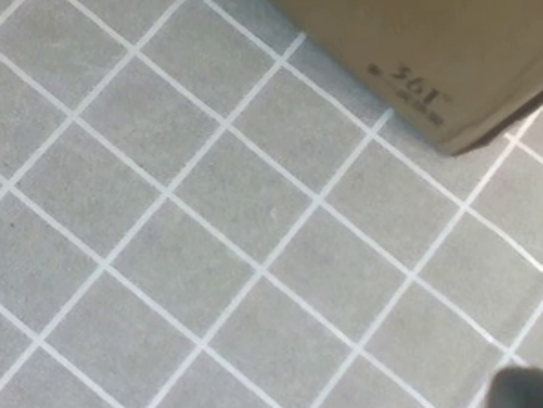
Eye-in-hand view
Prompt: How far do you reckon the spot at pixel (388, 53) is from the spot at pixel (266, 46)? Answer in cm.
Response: 5.1 cm.

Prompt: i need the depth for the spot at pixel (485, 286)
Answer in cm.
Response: 45.6 cm.

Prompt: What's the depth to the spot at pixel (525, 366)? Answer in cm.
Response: 46.2 cm.

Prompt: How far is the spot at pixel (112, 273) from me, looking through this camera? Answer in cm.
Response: 41.6 cm.

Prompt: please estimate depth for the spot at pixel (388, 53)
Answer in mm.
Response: 450 mm.

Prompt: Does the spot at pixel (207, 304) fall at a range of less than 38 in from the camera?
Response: Yes.

